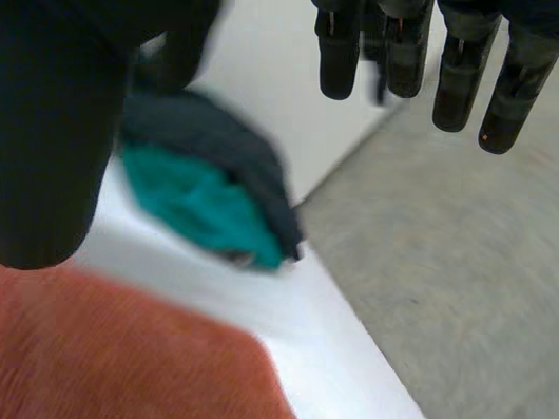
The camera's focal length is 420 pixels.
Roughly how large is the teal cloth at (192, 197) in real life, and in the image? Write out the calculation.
Real span ≈ 22.5 cm
Opposite edges: (122, 152), (282, 255)
Span in the image = √((282 - 122)² + (255 - 152)²) = 190 px
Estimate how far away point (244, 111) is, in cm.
76.3
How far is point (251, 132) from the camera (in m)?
0.629
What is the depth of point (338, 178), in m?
0.920
